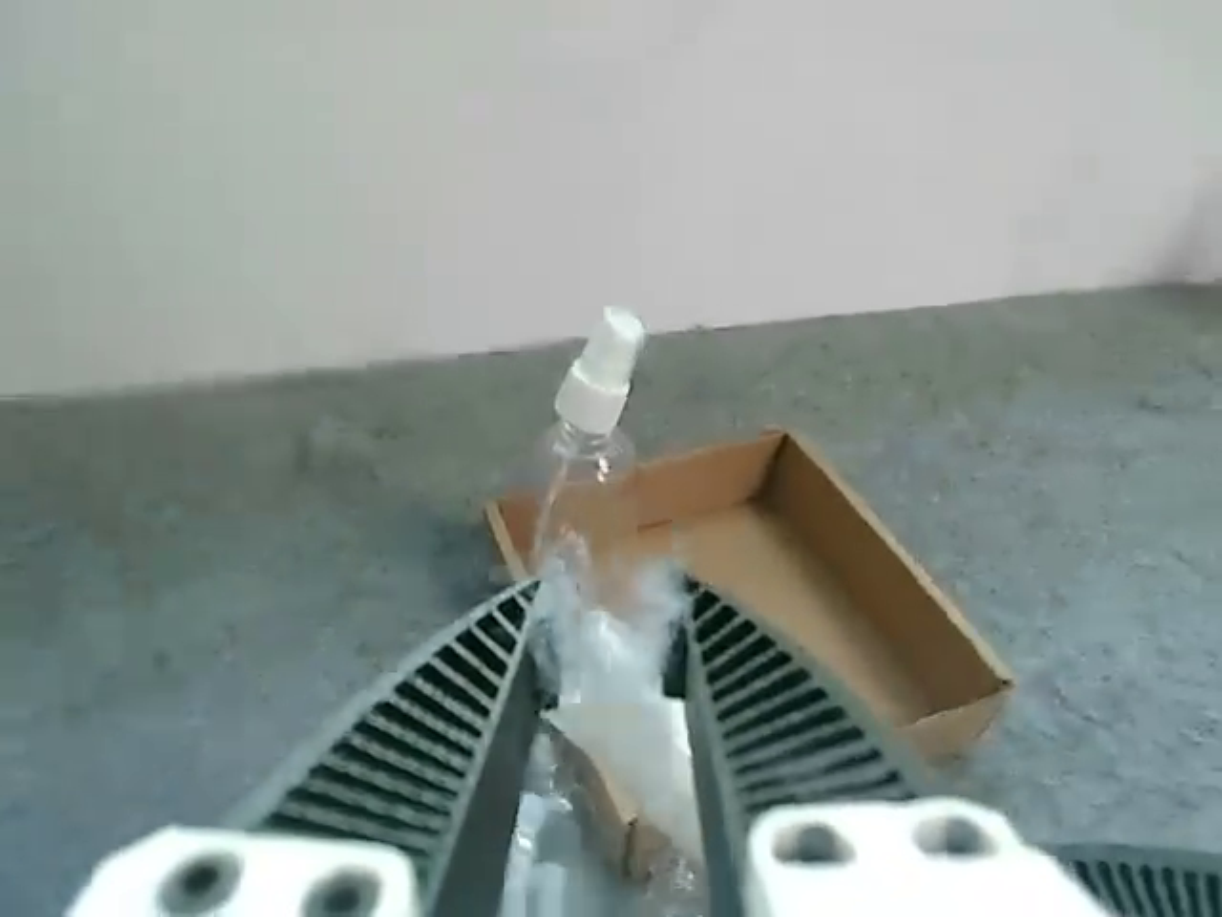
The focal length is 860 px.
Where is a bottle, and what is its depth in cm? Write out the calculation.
Pixel: (587, 457)
Edges: (541, 444), (634, 449)
Apparent span = sqrt((634 - 541)**2 + (449 - 444)**2) = 93 px
Physical span ~ 3.5 cm
Distance from the camera = focal length * physical span / apparent span = 860 * 3.5 / 93 = 32.4 cm
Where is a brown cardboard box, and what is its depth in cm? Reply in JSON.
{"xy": [757, 514], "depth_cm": 41.7}
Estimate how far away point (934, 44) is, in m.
0.47
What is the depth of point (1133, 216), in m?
0.58
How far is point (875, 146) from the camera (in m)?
0.50
